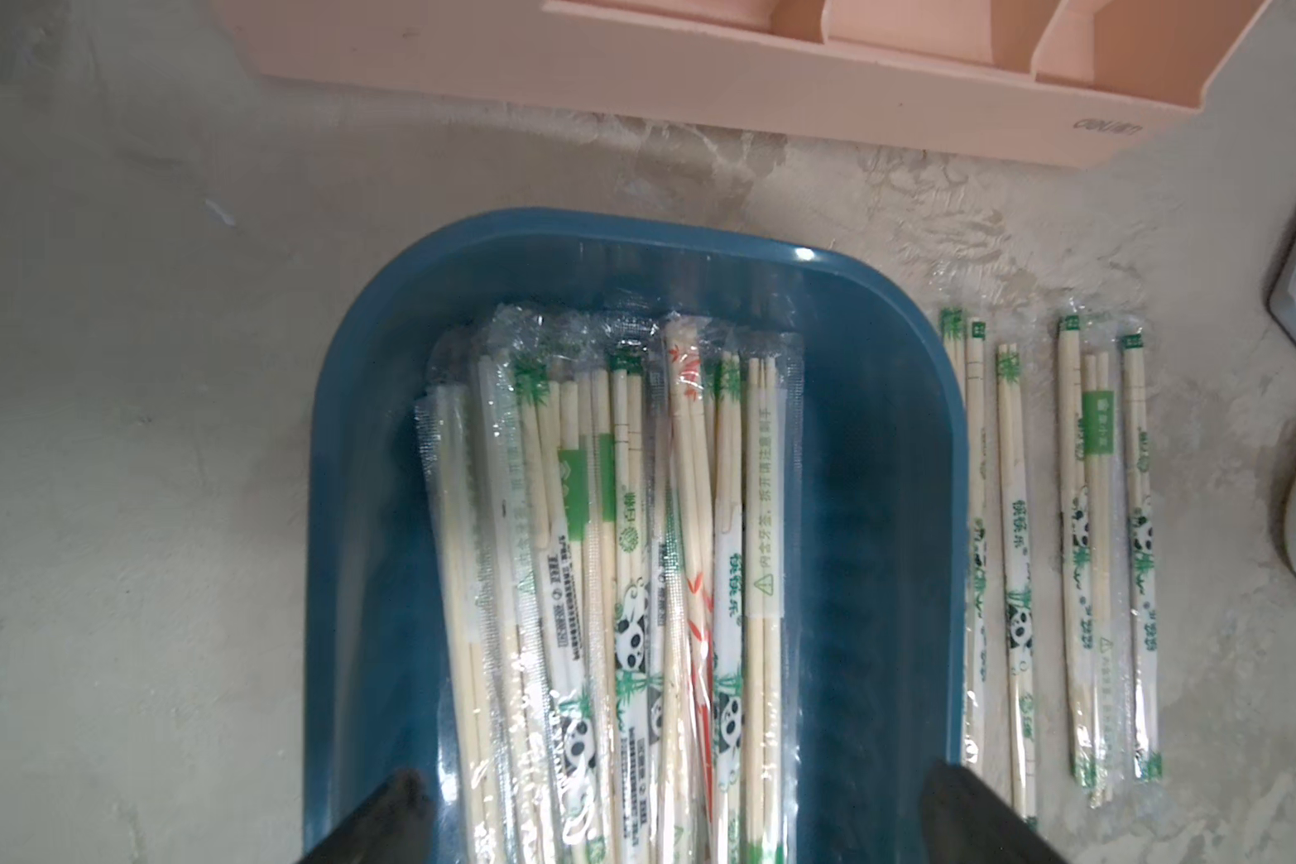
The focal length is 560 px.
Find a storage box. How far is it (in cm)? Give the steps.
Location: (978, 91)
Edges: (348, 83), (1208, 83)
Apparent span = 1208 - 348 = 860 px
True span: about 29.5 cm
Distance = focal length * true span / apparent span = 560 * 29.5 / 860 = 19.2 cm
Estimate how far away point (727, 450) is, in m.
0.179
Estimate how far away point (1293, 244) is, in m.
0.289
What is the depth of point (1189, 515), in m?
0.274
